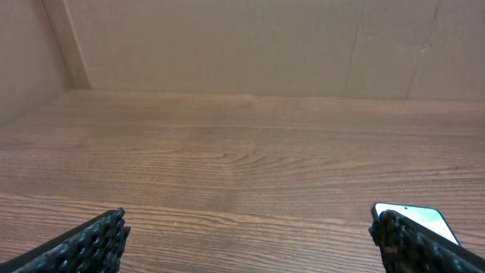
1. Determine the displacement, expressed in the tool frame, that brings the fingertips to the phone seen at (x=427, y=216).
right: 21.6 centimeters; down: 13.7 centimeters; forward: 14.5 centimeters
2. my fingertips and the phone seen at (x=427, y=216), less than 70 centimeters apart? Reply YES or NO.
YES
